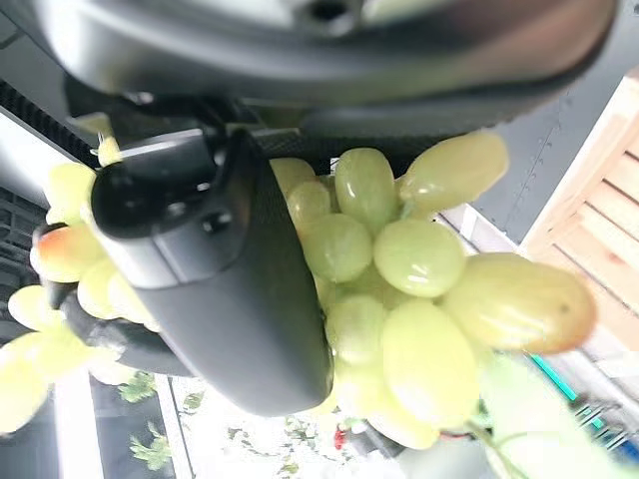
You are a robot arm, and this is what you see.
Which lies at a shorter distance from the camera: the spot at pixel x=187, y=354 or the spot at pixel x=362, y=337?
the spot at pixel x=187, y=354

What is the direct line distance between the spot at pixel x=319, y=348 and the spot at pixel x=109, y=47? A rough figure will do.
3 inches

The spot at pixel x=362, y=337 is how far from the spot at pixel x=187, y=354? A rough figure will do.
2 inches

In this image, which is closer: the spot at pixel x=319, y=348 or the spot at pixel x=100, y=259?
the spot at pixel x=319, y=348

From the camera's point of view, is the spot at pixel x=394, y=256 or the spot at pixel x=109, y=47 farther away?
the spot at pixel x=394, y=256

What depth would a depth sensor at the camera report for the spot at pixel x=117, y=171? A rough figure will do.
2 inches

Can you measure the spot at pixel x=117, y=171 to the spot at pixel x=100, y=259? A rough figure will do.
3 inches

